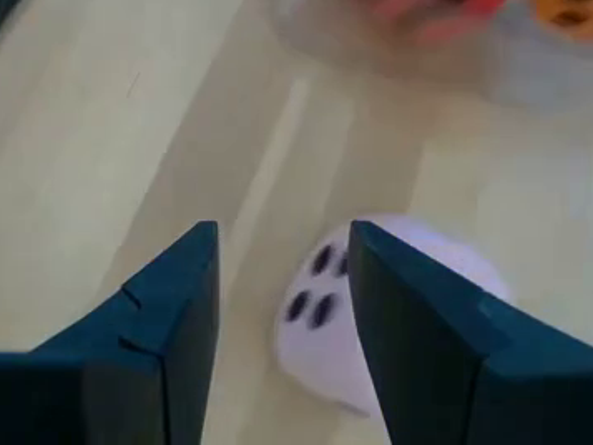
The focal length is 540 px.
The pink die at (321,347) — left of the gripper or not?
no
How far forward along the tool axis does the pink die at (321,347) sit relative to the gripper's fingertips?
9.5cm.
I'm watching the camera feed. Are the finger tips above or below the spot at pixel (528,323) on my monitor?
Above.
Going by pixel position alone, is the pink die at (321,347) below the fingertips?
Yes.
